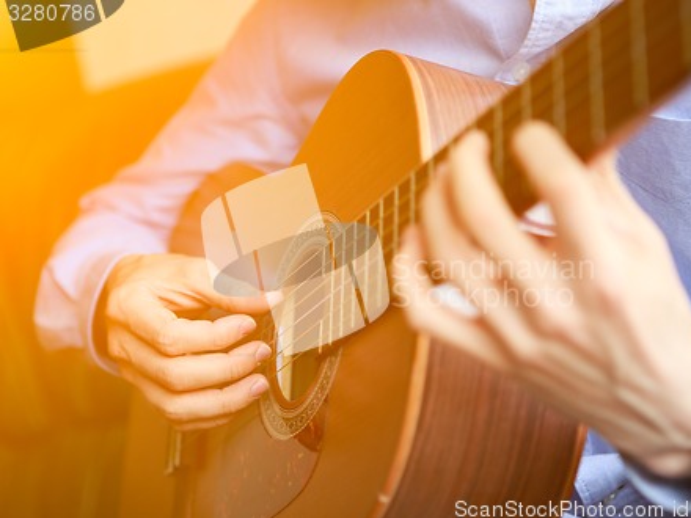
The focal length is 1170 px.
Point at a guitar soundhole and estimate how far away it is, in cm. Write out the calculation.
Position in the image: (302, 346)
Edges: (291, 437), (321, 217)
Span in pixels = √((321 − 291)² + (437 − 217)²) = 222 px
Actual span ≈ 12.0 cm
Distance = focal length × actual span / span in pixels = 1170 × 12.0 / 222 = 63.2 cm
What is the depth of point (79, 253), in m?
0.85
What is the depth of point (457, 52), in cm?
71.2
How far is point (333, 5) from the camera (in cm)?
77.2
